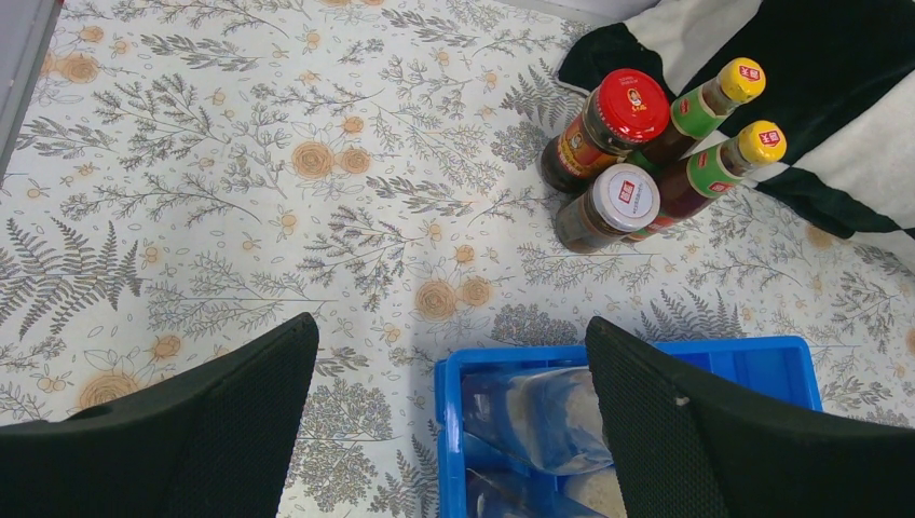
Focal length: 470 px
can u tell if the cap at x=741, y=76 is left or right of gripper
The cap at x=741, y=76? right.

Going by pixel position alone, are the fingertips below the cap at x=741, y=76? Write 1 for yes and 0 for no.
1.

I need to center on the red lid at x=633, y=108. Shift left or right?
I'd say right.

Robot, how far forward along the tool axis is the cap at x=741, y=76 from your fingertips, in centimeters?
Roughly 24.9 cm ahead of the tips.

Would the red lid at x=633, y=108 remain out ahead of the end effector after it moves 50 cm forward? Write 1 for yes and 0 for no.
0

